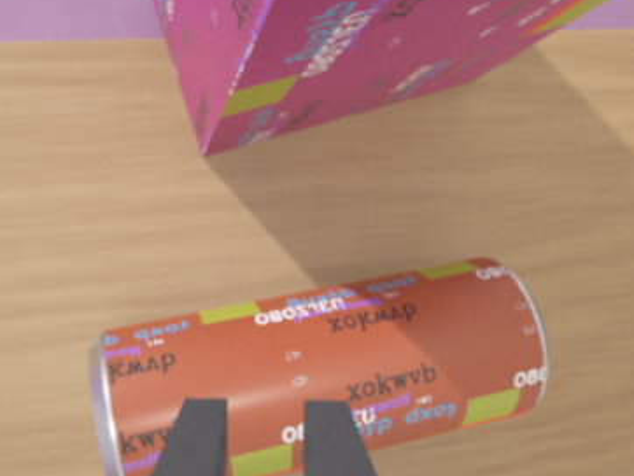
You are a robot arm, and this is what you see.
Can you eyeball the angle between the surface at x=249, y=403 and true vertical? Around 86°.
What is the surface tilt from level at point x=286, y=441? Around 26°.
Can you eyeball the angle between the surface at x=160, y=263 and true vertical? Around 90°.
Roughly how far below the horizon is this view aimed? Around 74°.
